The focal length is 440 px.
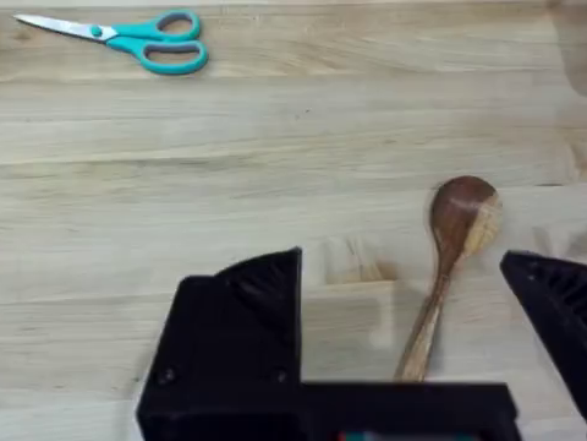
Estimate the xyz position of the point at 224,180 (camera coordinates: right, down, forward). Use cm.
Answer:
(-7.0, -4.0, 45.3)

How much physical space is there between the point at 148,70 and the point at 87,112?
0.251 feet

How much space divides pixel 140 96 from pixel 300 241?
22.8cm

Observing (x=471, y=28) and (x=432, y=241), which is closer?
(x=432, y=241)

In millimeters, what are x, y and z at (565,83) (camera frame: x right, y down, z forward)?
(307, -154, 496)

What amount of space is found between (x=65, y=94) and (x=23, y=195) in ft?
0.370

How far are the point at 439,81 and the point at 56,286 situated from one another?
0.445 metres

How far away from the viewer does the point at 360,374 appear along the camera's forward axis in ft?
1.350

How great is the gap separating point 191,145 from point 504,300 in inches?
13.79

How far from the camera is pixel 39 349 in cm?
40.7

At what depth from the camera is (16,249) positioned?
0.429 meters

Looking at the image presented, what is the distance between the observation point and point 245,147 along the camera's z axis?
18.22 inches

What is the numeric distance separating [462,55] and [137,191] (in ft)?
1.259

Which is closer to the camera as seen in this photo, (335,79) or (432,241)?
(432,241)

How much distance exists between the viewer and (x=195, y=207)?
0.445m

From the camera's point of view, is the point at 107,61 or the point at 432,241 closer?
the point at 432,241

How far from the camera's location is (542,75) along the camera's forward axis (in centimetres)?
49.8

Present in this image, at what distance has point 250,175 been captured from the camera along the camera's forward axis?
0.455 m

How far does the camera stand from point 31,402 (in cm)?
39.6

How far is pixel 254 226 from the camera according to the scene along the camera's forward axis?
443 millimetres

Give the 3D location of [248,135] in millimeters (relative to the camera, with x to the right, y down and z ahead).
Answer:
(-46, -89, 466)
